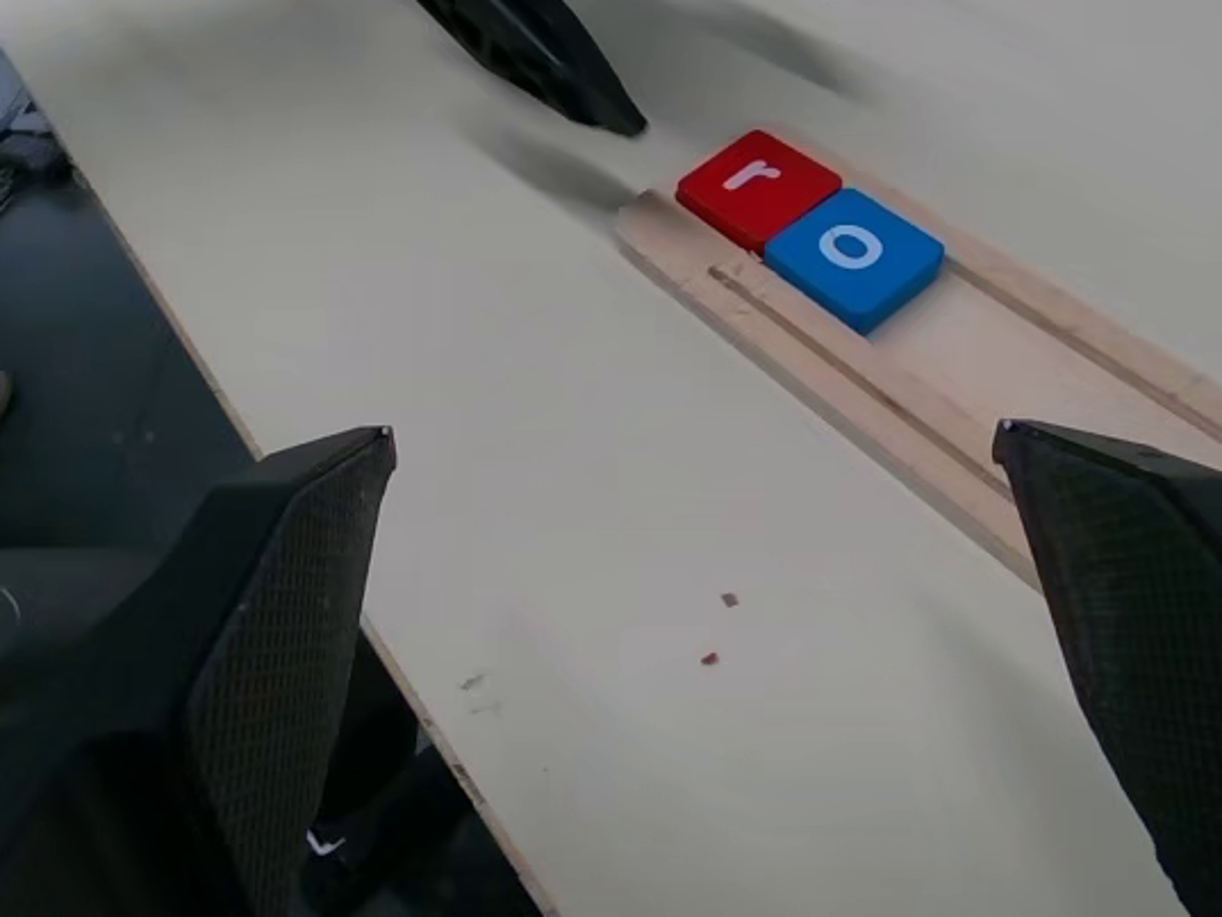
Operator: Hey, how wide's the blue block at (854, 255), in cm? A rough figure will do.
Robot: 3 centimetres.
